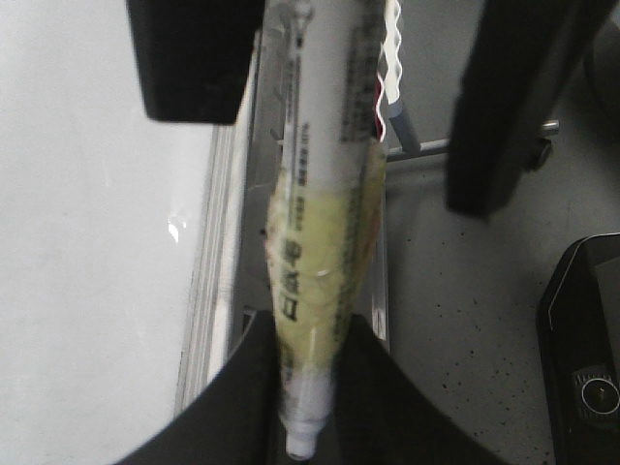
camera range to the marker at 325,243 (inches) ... 3.1
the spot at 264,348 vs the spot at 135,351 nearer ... spot at 264,348
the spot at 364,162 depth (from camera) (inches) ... 2.9
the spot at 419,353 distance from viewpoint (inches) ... 39.4
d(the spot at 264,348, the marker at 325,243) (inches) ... 1.1
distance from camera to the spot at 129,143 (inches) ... 8.3
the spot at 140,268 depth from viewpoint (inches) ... 7.7
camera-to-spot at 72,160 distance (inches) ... 7.8
